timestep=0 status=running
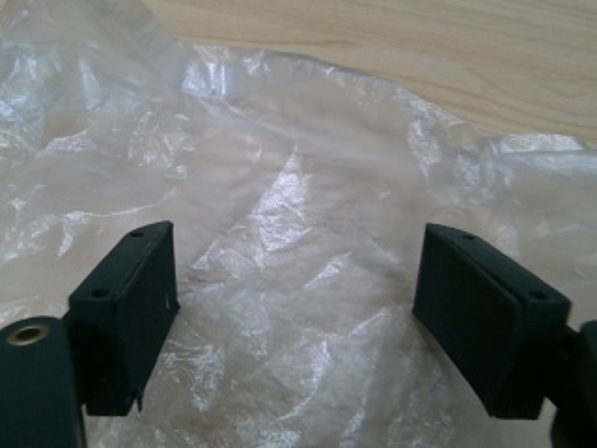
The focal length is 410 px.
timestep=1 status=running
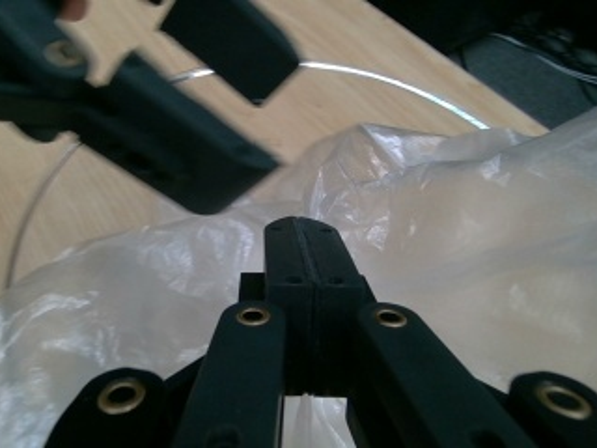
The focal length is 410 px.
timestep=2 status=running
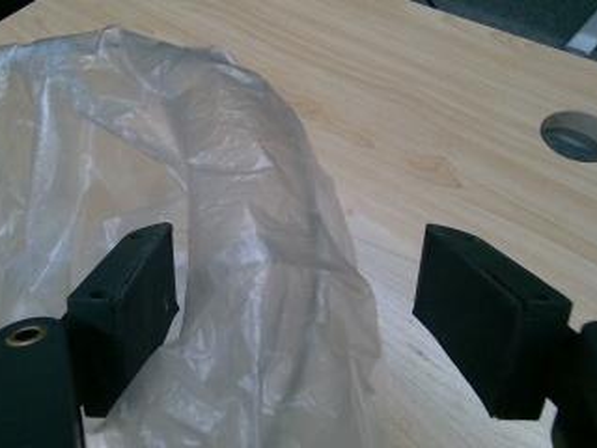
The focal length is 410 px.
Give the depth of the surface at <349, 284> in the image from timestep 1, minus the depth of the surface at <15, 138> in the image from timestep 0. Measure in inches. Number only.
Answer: -1.0
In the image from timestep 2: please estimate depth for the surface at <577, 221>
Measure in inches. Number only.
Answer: 10.7
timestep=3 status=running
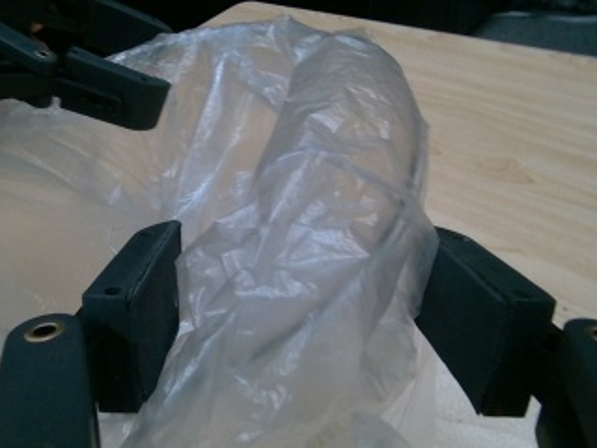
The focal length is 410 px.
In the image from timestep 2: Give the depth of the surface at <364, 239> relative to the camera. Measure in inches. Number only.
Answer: 10.6
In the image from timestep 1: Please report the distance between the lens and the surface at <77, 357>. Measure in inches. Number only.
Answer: 8.9
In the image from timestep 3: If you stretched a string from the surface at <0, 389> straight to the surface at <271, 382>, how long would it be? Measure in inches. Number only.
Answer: 1.7
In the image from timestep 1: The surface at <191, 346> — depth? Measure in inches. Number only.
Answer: 9.6
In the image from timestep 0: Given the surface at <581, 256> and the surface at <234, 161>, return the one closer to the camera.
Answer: surface at <581, 256>
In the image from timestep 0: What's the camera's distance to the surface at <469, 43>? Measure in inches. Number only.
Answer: 6.6
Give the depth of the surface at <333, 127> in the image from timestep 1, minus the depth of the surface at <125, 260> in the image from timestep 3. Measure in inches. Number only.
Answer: 11.5
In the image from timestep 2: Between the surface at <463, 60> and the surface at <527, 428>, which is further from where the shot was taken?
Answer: surface at <463, 60>
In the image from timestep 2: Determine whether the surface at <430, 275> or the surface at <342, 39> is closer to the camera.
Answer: surface at <430, 275>
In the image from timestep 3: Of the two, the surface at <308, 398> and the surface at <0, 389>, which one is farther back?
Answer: surface at <308, 398>
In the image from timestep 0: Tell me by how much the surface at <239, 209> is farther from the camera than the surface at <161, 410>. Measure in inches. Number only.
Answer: 0.8
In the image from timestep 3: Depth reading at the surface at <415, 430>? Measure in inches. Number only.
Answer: 8.1
